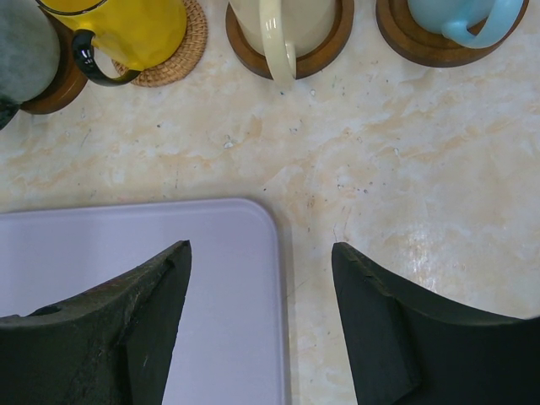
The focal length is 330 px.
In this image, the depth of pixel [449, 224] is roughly 24.7 centimetres.
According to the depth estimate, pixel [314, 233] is 26.6 centimetres from the camera.
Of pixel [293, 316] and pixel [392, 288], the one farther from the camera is pixel [293, 316].
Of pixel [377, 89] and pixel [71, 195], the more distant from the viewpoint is pixel [71, 195].
